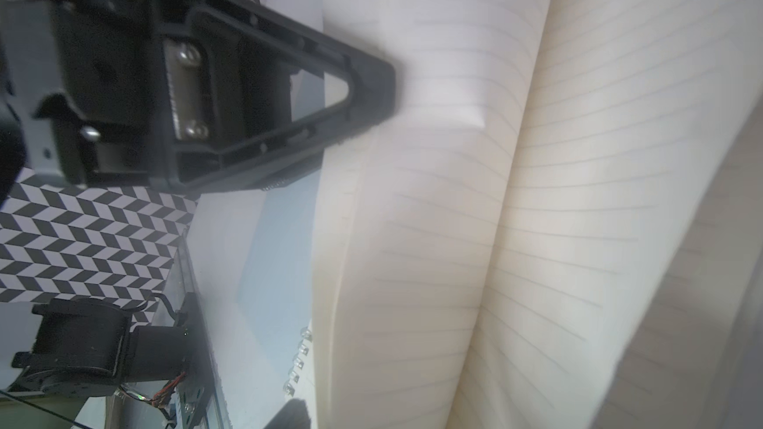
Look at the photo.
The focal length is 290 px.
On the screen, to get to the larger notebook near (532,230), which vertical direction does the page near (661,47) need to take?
down
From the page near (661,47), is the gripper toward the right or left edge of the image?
left
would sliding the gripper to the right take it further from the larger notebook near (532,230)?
no
